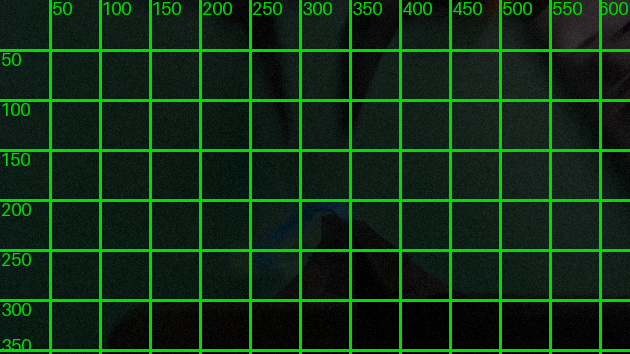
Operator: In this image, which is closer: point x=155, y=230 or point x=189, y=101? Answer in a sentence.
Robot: Looking at point x=155, y=230 and point x=189, y=101, what sits nearer the lens is point x=155, y=230.
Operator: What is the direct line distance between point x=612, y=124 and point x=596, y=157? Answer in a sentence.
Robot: The distance from point x=612, y=124 to point x=596, y=157 is 6.9 cm.
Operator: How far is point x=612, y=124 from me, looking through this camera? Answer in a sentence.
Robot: In this image, the depth of point x=612, y=124 is roughly 39.1 cm.
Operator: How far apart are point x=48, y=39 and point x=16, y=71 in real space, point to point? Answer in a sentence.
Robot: The distance from point x=48, y=39 to point x=16, y=71 is 3.4 cm.
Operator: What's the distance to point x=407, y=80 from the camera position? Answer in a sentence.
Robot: Seen from the camera, point x=407, y=80 lies at a depth of 32.7 cm.
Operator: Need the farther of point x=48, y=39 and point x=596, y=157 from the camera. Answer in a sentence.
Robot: In this photo, of point x=48, y=39 and point x=596, y=157, the more distant one is point x=596, y=157.
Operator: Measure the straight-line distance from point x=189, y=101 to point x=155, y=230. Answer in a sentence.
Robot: Taking depth into account, point x=189, y=101 and point x=155, y=230 are 10.2 cm apart.
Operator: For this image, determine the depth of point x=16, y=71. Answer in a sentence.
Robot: Looking through the camera, point x=16, y=71 is about 21.2 cm away.
